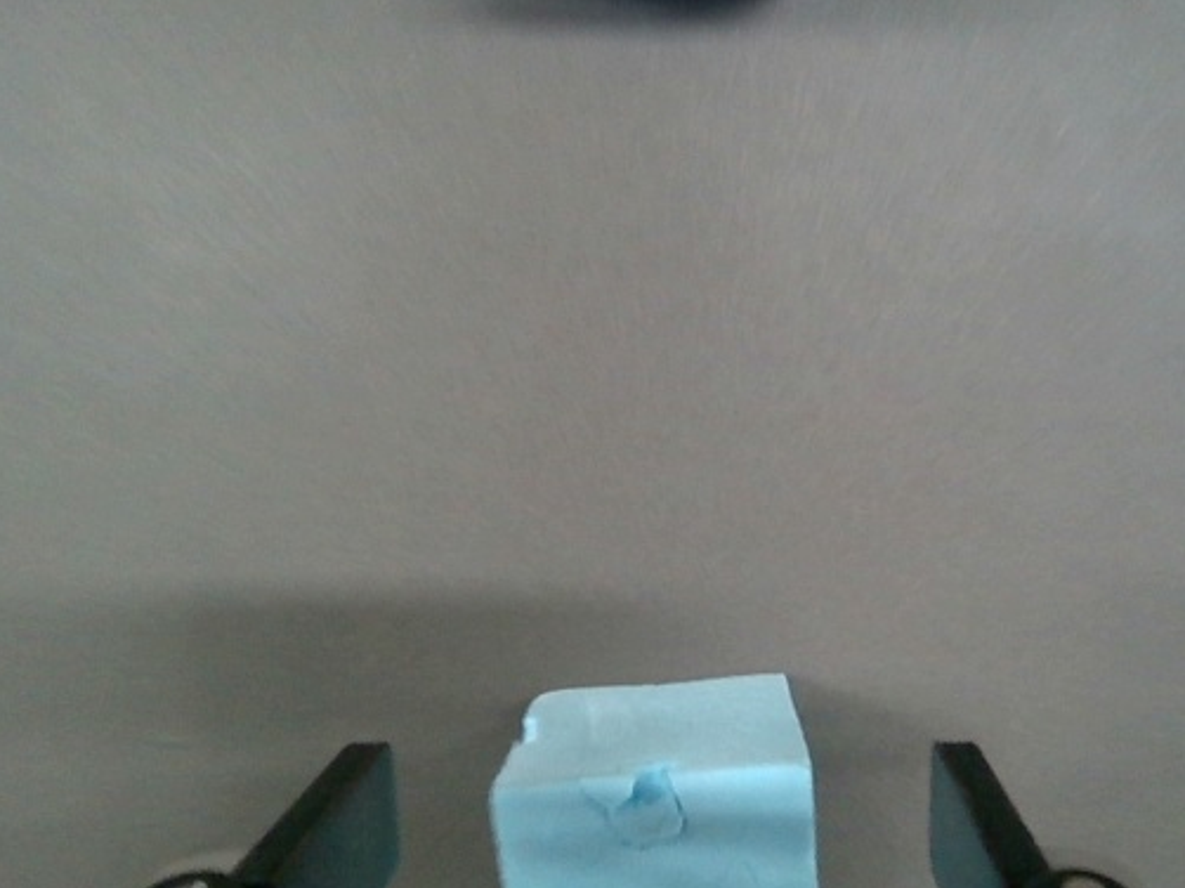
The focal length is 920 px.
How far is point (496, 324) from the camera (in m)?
0.22
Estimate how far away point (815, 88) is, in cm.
22.0
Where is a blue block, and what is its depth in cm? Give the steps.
Pixel: (655, 804)
Edges: (501, 867), (814, 843)
Size in pixels = √((814 − 501)² + (867 − 843)²) = 314 px
Real size ≈ 5.9 cm
Depth = focal length × real size ÷ size in pixels = 920 × 5.9 ÷ 314 = 17.3 cm
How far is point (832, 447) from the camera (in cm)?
22.5
